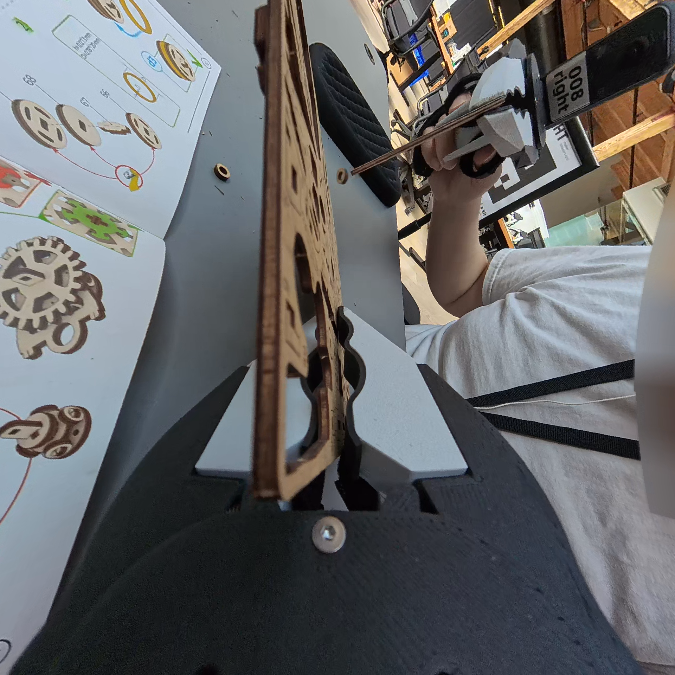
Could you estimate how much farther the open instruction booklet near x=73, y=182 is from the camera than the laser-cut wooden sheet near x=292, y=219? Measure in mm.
55
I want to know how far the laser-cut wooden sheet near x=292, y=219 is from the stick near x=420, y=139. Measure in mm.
182
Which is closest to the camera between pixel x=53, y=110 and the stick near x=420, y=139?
pixel x=53, y=110
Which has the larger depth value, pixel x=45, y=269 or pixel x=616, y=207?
pixel x=616, y=207
